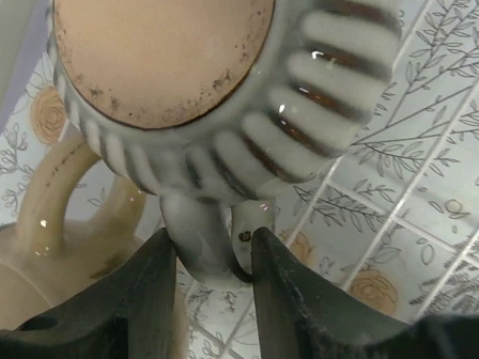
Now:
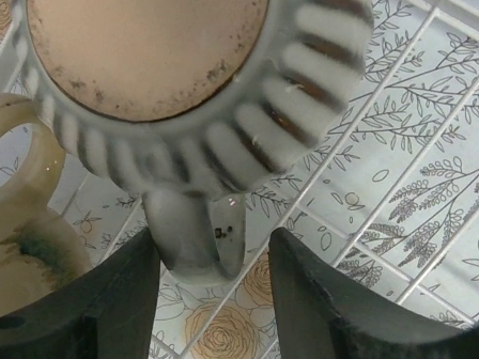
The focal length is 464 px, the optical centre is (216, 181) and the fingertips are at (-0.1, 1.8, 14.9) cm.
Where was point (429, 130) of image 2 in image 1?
out of view
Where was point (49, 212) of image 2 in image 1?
[136, 241]
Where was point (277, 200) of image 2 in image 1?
[368, 213]
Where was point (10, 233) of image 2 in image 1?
[101, 266]
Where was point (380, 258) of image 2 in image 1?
out of view
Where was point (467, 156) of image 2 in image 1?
out of view
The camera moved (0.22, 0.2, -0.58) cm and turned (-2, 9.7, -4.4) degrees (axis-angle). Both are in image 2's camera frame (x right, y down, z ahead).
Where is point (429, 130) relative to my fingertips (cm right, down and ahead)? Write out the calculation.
In image 1: out of view, so can't triangulate
Estimated depth ≈ 20.2 cm
Right of the camera = (x - centre x) × depth / focal length = (429 - 216) × 20.2 / 464 = 9.3 cm
Down from the camera = (y - centre y) × depth / focal length = (130 - 181) × 20.2 / 464 = -2.2 cm
From the fingertips = (right, down, depth) - fingertips = (9.3, -2.2, 20.2) - (-0.1, 1.8, 14.9) = (9.4, -4.0, 5.3) cm
If I closed now, would that point be between the fingertips? no
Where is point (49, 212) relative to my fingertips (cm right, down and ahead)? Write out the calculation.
In image 1: (136, 241)
Lens distortion: small
Without the rotation = (136, 241) rotated by (2, -9.7, 4.4) degrees = (48, 217)
Parallax in y = 217 - 212 = 5 px, too small to triangulate
Estimated depth ≈ 18.4 cm
Right of the camera = (x - centre x) × depth / focal length = (49 - 216) × 18.4 / 464 = -6.6 cm
Down from the camera = (y - centre y) × depth / focal length = (212 - 181) × 18.4 / 464 = 1.2 cm
From the fingertips = (right, down, depth) - fingertips = (-6.6, 1.2, 18.4) - (-0.1, 1.8, 14.9) = (-6.5, -0.6, 3.5) cm
If I closed now, would that point be between the fingertips? no
